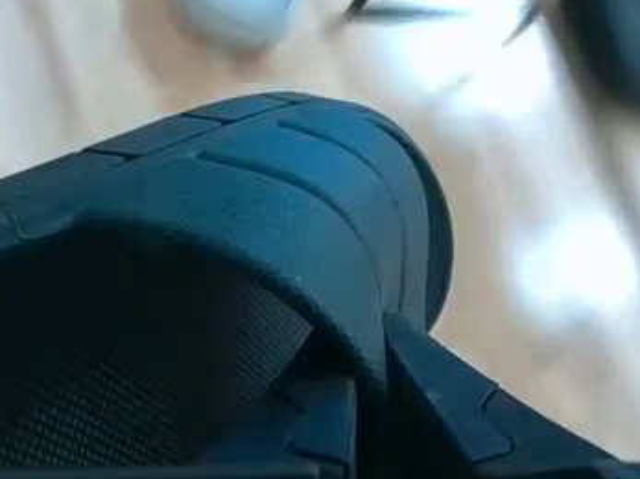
Is the spot at (222, 8) less than 70 cm away from where the picture was taken?
=> Yes
How far does the spot at (441, 131) lie from the point of view of this shot? Roughly is fine.
=> That's 44 cm.
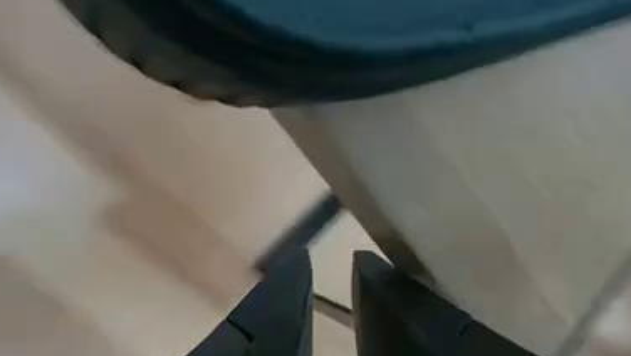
Is the spot at (438, 170) less than 20 cm away from where the picture was taken?
=> Yes
How far does the spot at (37, 234) lie from the point of view of this shot? Roughly is fine.
=> That's 20 cm.
